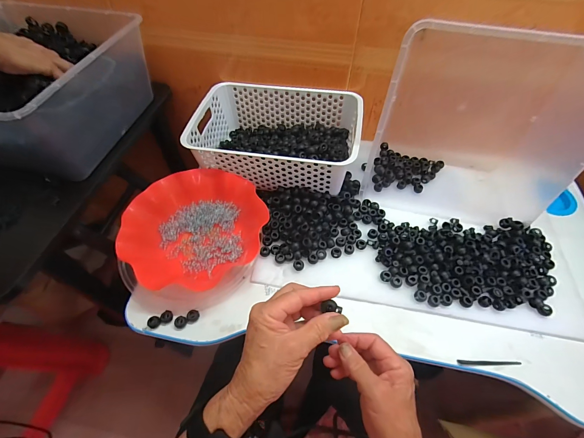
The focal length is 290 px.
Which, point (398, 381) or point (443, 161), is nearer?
point (398, 381)

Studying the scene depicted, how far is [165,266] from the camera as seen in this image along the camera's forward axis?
459mm

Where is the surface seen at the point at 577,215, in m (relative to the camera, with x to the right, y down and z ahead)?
(0.557, -0.008, 0.558)

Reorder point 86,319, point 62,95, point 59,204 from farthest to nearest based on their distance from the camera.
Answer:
point 86,319
point 59,204
point 62,95

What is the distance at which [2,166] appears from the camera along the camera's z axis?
436 mm

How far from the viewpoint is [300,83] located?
57.6cm

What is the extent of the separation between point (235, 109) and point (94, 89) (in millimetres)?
271

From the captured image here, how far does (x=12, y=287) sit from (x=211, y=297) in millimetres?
245

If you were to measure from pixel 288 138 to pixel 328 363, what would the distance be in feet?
1.366

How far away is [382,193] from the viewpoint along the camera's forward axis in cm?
56.3

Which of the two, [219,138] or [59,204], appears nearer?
[59,204]

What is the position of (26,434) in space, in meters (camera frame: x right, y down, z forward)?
(-0.676, 0.549, 0.726)

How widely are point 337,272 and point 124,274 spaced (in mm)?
347

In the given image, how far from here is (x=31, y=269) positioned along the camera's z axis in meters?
0.378

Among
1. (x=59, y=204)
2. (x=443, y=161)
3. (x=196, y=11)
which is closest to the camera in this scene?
(x=59, y=204)

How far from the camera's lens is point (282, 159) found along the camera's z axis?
1.580 ft

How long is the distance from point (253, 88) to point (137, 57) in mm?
215

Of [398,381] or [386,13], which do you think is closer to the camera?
[398,381]

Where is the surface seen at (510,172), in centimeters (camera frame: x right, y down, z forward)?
(43.6, -9.3, 57.1)

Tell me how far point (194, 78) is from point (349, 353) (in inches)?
24.01

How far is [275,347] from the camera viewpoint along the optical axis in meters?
0.264

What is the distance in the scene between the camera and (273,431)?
291 millimetres

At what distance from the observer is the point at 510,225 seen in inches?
19.86
